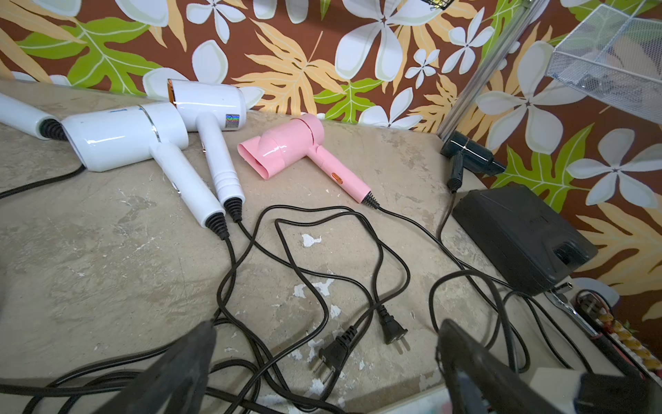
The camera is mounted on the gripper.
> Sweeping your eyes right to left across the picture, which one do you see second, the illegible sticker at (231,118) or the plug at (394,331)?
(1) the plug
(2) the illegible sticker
(2)
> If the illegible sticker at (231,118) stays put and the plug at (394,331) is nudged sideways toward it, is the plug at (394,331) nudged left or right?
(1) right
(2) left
(2)
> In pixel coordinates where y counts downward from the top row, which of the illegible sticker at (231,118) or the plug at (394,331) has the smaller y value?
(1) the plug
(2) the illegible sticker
(2)
